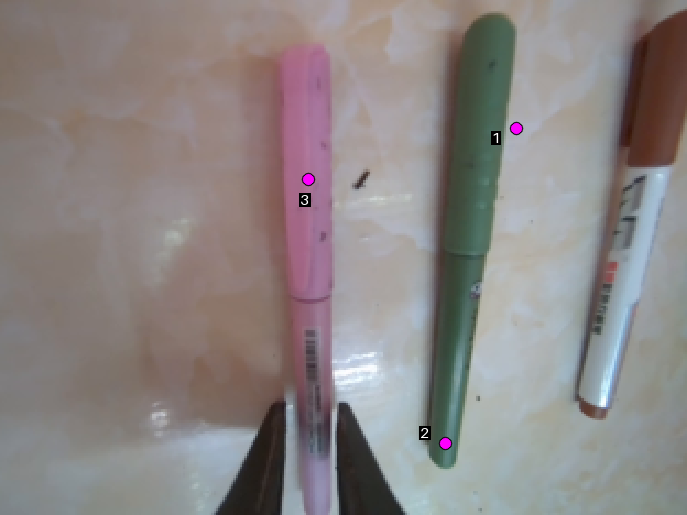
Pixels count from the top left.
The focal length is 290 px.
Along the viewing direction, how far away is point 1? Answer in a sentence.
From the lens, point 1 is about 3.9 in away.

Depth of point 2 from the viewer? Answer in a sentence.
The distance from the camera to point 2 is 4.5 in.

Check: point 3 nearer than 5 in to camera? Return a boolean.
True

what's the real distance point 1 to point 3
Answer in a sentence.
Measured in 3D, the distance from point 1 to point 3 is 2.9 in.

